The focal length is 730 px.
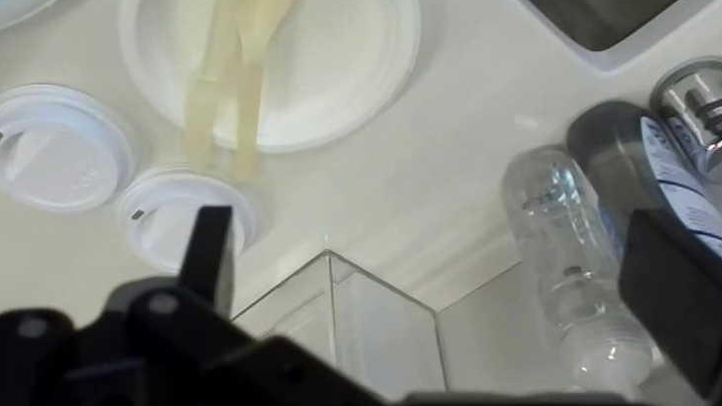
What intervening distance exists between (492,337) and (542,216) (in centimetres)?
11.8

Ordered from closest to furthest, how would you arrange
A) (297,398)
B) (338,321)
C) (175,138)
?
(297,398)
(175,138)
(338,321)

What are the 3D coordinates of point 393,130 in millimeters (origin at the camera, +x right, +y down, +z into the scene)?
(18, -43, 429)

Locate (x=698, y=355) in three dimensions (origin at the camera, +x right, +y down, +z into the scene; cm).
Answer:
(6.0, 2.7, 14.0)

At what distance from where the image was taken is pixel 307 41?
1.246 feet

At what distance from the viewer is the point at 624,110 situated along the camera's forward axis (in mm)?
423

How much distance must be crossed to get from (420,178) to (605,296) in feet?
0.43

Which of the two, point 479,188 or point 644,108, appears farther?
point 479,188

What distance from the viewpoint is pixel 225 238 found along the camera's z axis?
14.0 centimetres

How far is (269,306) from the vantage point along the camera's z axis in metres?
0.53

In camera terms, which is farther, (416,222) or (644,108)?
(416,222)

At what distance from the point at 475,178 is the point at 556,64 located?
0.296 ft

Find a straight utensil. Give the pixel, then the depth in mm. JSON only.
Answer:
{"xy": [221, 21], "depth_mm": 354}

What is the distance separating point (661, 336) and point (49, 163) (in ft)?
1.14

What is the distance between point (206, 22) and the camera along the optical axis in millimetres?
361

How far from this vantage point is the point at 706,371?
13.8 centimetres

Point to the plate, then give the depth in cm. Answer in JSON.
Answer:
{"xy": [350, 32], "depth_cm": 37.8}

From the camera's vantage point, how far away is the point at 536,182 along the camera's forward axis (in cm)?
44.6

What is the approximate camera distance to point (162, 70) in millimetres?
374
